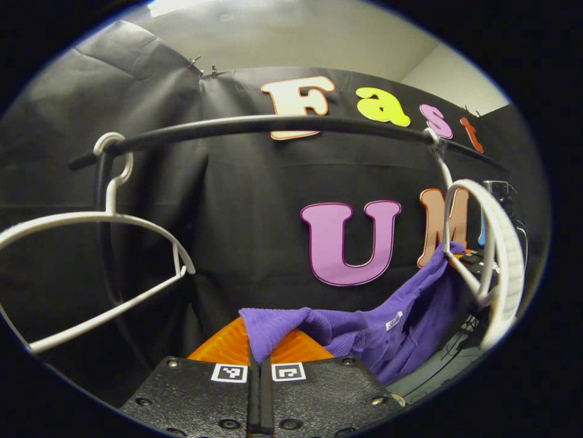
The surface at (188, 152) and the surface at (361, 136): which one is nearer to the camera? Return JSON.
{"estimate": "surface at (188, 152)"}
Where along the depth axis is the surface at (294, 205), counting from the camera? Answer in cm. Return JSON.
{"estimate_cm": 57.3}
dist the surface at (307, 278) to the surface at (294, 205)? Answer in cm. Return JSON.
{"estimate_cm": 24.7}
